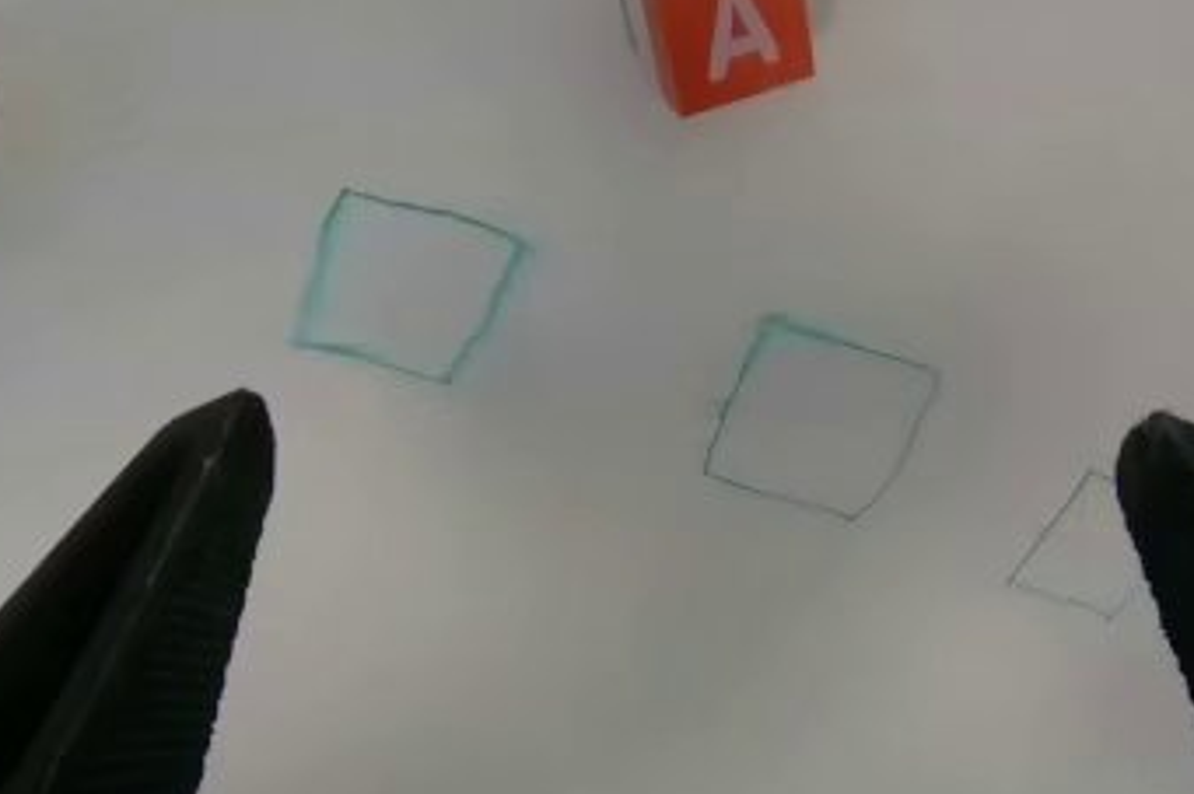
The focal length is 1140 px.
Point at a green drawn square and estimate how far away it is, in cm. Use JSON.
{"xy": [313, 320], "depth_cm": 25.9}
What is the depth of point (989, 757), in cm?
40.7
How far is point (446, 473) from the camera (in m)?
0.291
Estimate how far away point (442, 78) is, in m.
0.235
